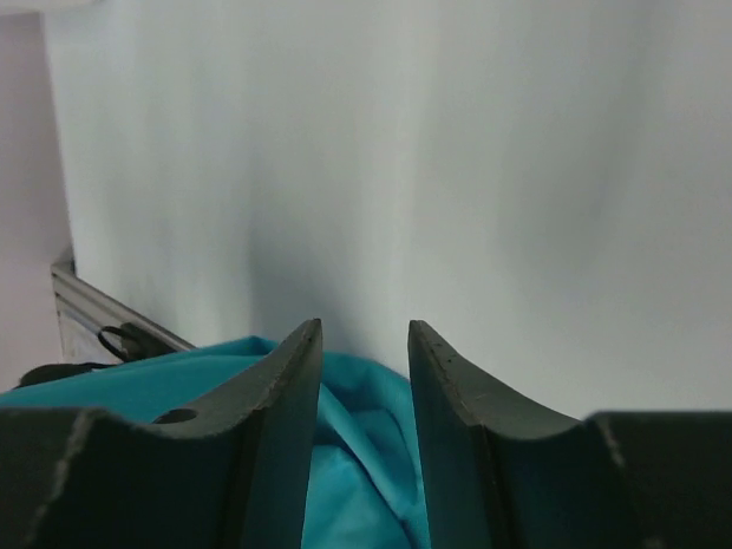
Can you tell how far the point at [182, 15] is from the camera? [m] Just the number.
0.354
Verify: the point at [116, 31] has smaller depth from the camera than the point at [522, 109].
Nope
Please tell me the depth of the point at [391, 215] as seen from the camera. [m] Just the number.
0.274
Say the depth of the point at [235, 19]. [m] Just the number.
0.319
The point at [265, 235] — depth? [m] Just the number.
0.348
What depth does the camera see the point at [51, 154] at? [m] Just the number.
0.602
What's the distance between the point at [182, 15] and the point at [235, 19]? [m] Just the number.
0.065
